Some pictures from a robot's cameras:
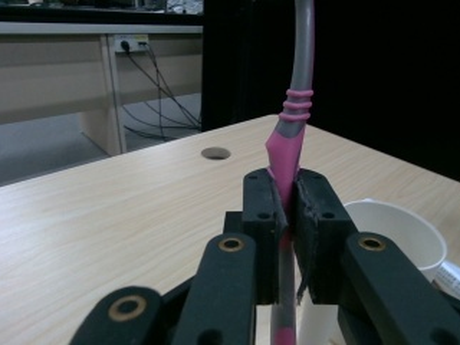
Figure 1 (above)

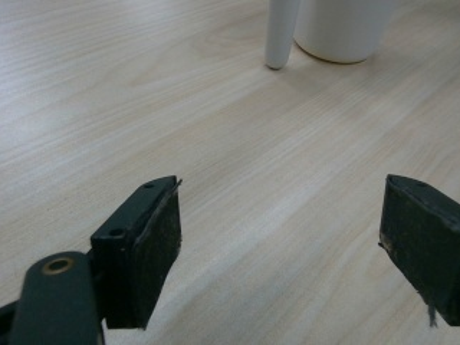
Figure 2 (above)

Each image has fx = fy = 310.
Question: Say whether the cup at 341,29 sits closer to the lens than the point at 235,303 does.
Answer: Nope.

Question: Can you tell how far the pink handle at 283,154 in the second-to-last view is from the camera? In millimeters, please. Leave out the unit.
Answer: 102

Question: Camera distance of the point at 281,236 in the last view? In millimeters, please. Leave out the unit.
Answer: 141

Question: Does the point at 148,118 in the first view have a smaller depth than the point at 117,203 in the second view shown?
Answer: Nope.

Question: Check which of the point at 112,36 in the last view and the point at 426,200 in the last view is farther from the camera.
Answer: point at 112,36 in the last view

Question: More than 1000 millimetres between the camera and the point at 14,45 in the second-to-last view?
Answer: Yep.

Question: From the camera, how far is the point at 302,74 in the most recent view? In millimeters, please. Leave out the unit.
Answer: 224

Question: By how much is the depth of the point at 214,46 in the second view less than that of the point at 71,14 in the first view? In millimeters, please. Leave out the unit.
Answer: 779

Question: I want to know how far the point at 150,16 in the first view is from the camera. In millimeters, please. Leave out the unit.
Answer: 1169

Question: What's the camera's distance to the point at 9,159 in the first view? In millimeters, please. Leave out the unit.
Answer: 1826

